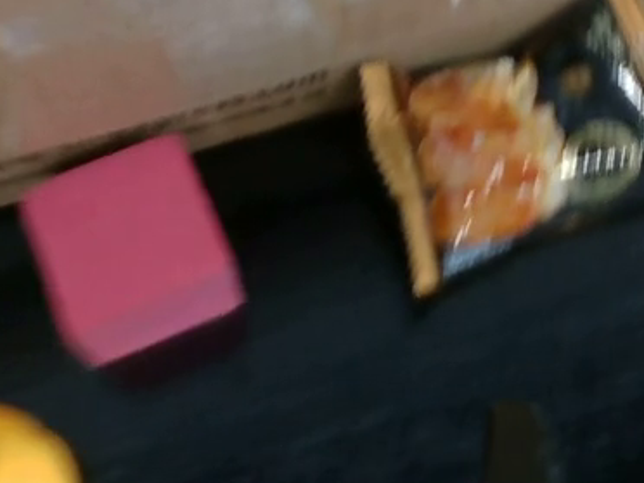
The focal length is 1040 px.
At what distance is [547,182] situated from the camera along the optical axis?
10.18 inches

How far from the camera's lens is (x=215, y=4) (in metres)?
0.207

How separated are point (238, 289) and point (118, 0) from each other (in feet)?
0.306

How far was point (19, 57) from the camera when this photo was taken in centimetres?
20.3

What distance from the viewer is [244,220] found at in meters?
0.276

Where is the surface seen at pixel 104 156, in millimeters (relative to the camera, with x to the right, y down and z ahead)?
(-51, -20, 252)

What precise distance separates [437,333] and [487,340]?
0.042 feet

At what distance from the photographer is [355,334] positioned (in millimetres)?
263

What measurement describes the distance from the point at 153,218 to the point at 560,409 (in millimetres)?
108

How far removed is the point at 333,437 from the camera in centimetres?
25.4

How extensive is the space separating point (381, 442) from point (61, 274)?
3.34 inches

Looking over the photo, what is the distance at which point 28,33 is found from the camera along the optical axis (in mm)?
197

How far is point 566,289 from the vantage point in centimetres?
26.6

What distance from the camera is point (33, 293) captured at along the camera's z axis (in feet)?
0.883

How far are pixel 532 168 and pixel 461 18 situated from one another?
0.042 metres

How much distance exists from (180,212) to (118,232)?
0.015 metres

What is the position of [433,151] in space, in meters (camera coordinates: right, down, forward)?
(0.028, -0.023, 0.261)

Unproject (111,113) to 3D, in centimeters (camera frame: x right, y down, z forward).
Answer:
(-4.6, -2.8, 23.4)
